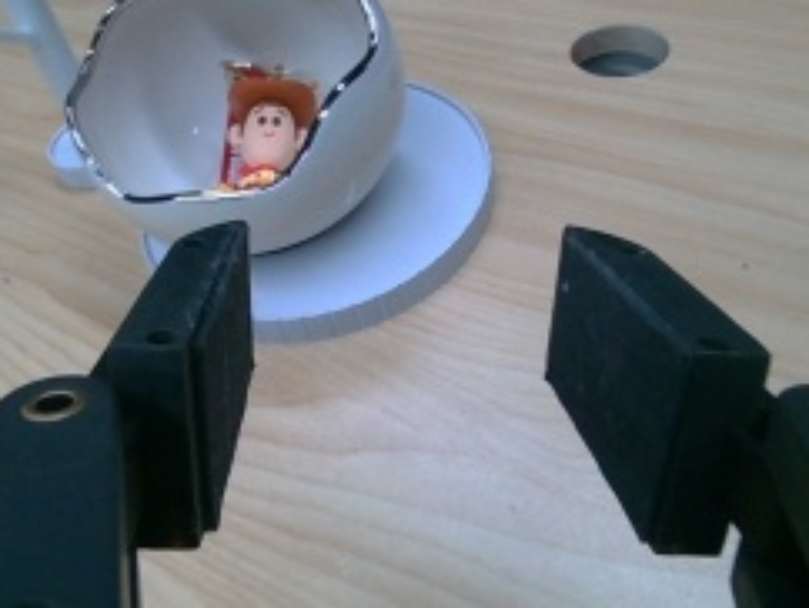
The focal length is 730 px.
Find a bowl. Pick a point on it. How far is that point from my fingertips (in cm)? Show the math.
Where the fingertips would meet: at (400, 299), depth ≈ 11.2 cm
Bowl: at (252, 15), depth ≈ 33.9 cm
Ahead = object depth - fingertip depth = 33.9 - 11.2 = 22.7 cm
Right of the fingertips ≈ -5.1 cm
Down from the fingertips ≈ -11.9 cm
Distance = sqrt(ahead^2 + right^2 + down^2) = sqrt(22.7^2 + (-5.1)^2 + (-11.9)^2) = 26.1 cm
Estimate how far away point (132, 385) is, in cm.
7.4
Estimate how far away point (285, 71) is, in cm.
34.8
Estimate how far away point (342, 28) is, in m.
0.322
